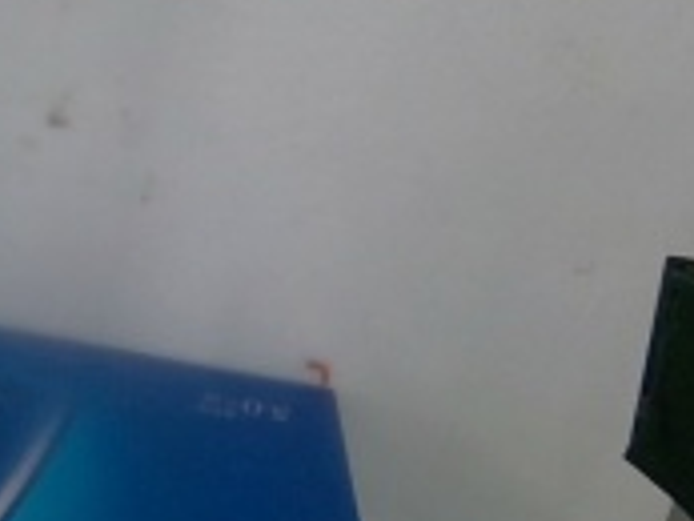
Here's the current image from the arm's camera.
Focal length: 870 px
Query: From the camera, how far is pixel (306, 314)?
Result: 332 millimetres
Query: If you measured straight from pixel (507, 254) to pixel (306, 314) with a ruler, what would you get?
Result: 75 millimetres
Query: Please report the distance between the lens and pixel (567, 34).
Result: 312 millimetres
Query: What depth does the camera see pixel (18, 214) at?
Result: 306 millimetres
Query: Taking depth into account, what's the distance between pixel (351, 146) and pixel (110, 130)?
Result: 86 millimetres
